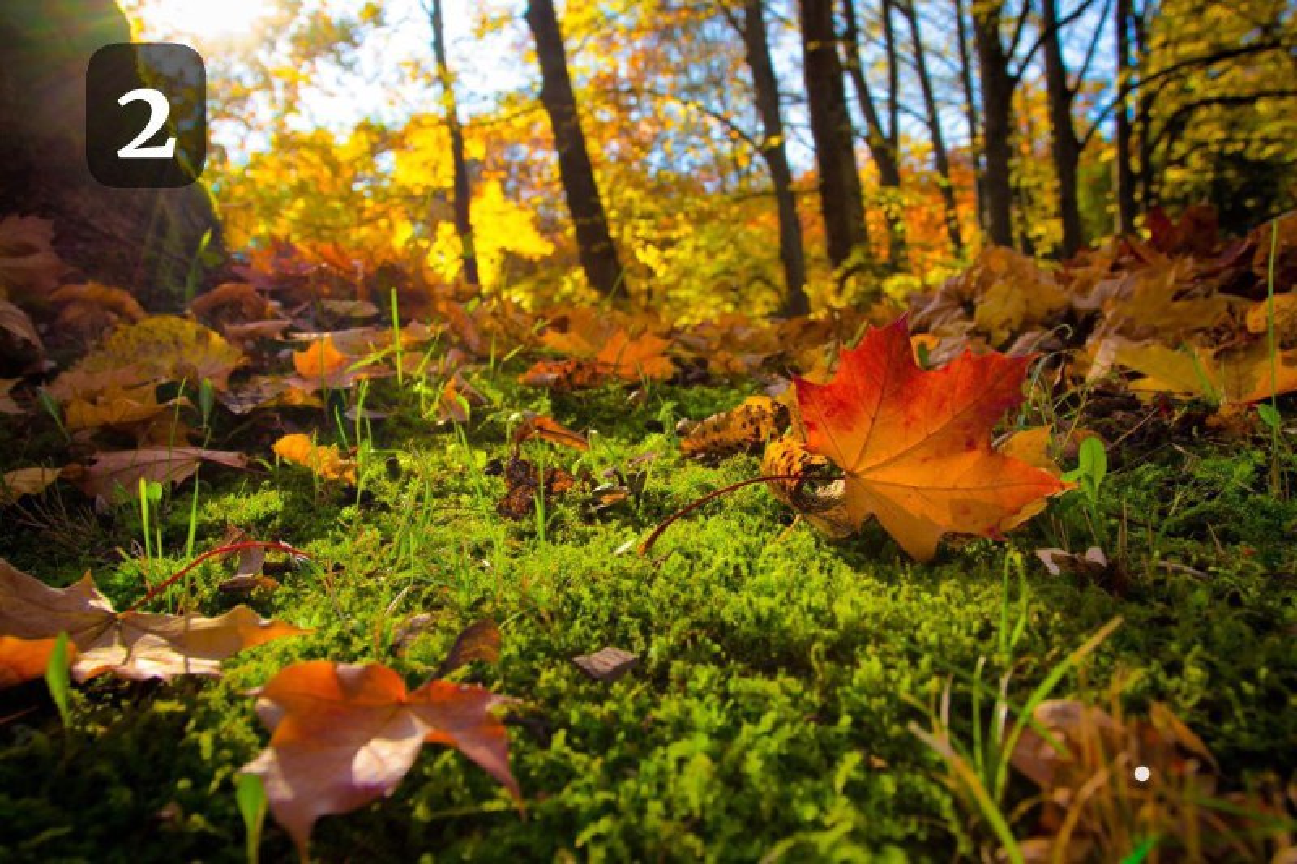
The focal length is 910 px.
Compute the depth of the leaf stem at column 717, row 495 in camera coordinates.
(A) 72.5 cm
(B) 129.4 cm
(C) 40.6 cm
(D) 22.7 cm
C
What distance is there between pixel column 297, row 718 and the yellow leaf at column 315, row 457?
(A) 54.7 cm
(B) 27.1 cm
B
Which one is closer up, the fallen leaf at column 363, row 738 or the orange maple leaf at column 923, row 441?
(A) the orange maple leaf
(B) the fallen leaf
B
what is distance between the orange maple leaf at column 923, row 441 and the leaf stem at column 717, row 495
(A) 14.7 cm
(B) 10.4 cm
B
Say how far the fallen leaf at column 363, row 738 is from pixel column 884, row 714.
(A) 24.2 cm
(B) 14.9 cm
B
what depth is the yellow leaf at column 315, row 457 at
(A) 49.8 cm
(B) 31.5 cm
A
